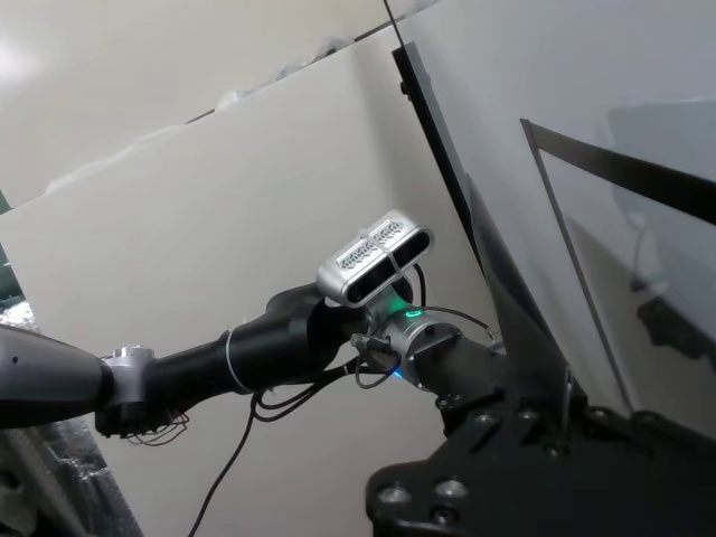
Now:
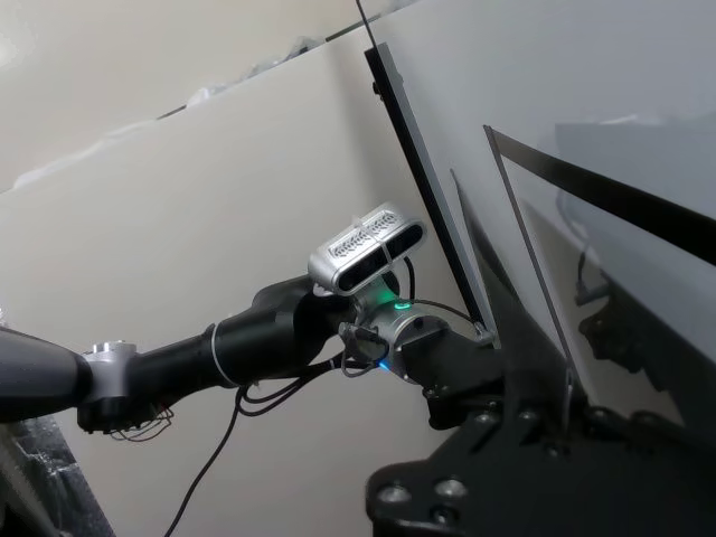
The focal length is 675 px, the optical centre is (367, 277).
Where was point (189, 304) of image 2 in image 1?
[218, 308]
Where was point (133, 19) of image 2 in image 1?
[160, 25]
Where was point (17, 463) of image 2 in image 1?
[49, 468]
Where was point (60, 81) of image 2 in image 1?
[89, 88]
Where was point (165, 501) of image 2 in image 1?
[195, 505]
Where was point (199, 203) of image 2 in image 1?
[227, 206]
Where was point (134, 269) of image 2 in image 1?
[164, 273]
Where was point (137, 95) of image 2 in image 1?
[164, 101]
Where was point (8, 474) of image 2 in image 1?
[39, 479]
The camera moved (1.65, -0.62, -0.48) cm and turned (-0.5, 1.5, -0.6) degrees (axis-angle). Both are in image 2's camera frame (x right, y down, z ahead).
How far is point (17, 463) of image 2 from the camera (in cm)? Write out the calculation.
In image 1: (49, 468)
Lens distortion: small
With the camera's turn undone = (49, 468) rotated by (0.5, -1.5, 0.6) degrees = (26, 461)
Disparity in x = 26 - 17 = 9 px, too small to triangulate
Estimated depth ~ 121.9 cm
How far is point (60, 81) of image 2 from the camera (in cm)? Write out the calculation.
In image 1: (89, 88)
Lens distortion: small
With the camera's turn undone = (89, 88) rotated by (0.5, -1.5, 0.6) degrees = (69, 76)
Disparity in x = 69 - 60 = 9 px, too small to triangulate
Estimated depth ~ 117.3 cm
